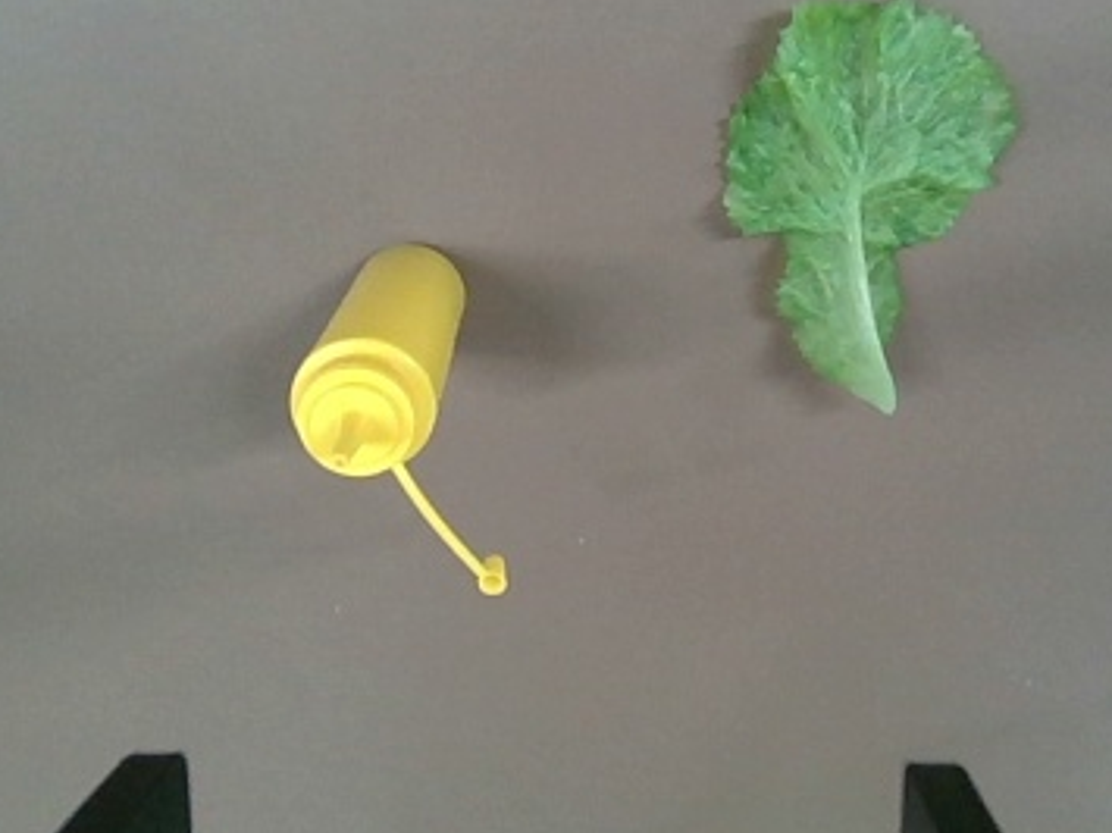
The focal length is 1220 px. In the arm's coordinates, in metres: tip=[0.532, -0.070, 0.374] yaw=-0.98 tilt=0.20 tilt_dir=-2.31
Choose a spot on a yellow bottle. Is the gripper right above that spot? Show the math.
Yellow bottle: at (368, 383)
Going straight down, the gripper lands at: (559, 222)
Gap right in the picture ≈ -0.062 m
Gap up in the picture ≈ -0.020 m
Picture right, in the arm's axes = (cos(yaw), sin(yaw)) = (cos(-0.98), sin(-0.98)) = (0.557, -0.830)
Picture up, in the arm's axes = (-sin(yaw), cos(yaw)) = (0.830, 0.557)
Move = gap right · picture right + gap up · picture up = -0.062 · (0.557, -0.830) + (-0.020) · (0.830, 0.557) = (-0.051, 0.040) m
Target = tip + move = (0.532, -0.070) + (-0.051, 0.040) = (0.481, -0.030) m
Distance to move = √((-0.051)² + 0.040²) = 0.065 m
Lined up (within 0.02 m)? 0.065 ≥ 0.02, so no
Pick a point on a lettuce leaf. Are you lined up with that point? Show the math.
Lettuce leaf: at (875, 123)
Going straight down, the gripper lands at: (559, 222)
Gap right in the picture ≈ 0.131 m
Gap up in the picture ≈ 0.042 m
Picture right, in the arm's axes = (cos(yaw), sin(yaw)) = (cos(-0.98), sin(-0.98)) = (0.557, -0.830)
Picture up, in the arm's axes = (-sin(yaw), cos(yaw)) = (0.830, 0.557)
Move = gap right · picture right + gap up · picture up = 0.131 · (0.557, -0.830) + 0.042 · (0.830, 0.557) = (0.108, -0.085) m
Target = tip + move = (0.532, -0.070) + (0.108, -0.085) = (0.640, -0.155) m
Distance to move = √(0.108² + (-0.085)²) = 0.137 m
Lined up (within 0.02 m)? 0.137 ≥ 0.02, so no
